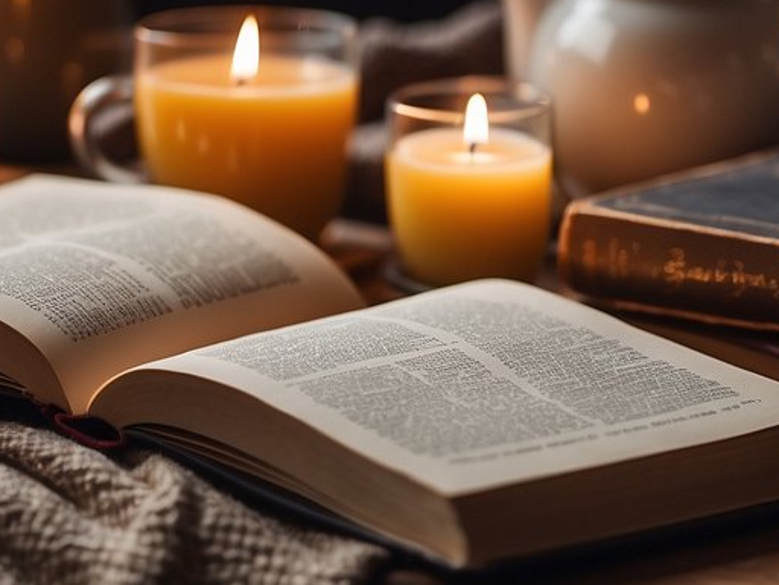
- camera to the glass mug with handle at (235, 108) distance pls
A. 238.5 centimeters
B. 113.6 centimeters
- B.
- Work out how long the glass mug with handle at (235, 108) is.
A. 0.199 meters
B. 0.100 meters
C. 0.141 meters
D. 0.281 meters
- B.
